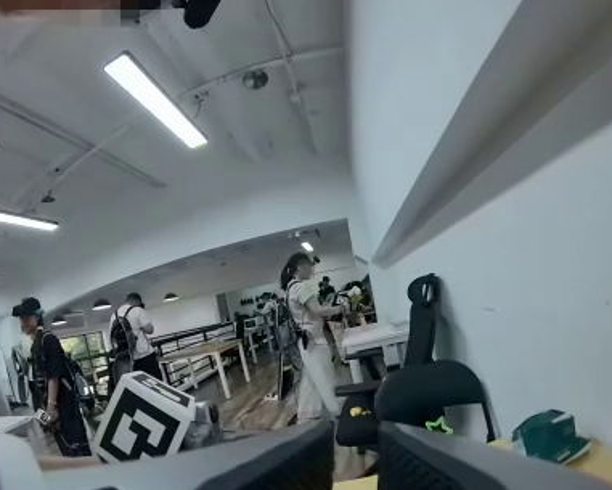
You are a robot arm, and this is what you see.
Would you say the surface at [190, 301] sits under 3 m away from the camera?
A) Yes
B) No
=> B
camera to the surface at [389, 277] longer than camera to the surface at [233, 179]?
A) Yes
B) No
=> B
What's the z-distance of the surface at [288, 219] from the camera?
A) 8.95 m
B) 3.54 m
C) 5.63 m
D) 2.22 m
=> B
Distance of the surface at [524, 404] relative to the surface at [540, 196]?
A) 0.62 m
B) 0.42 m
=> A
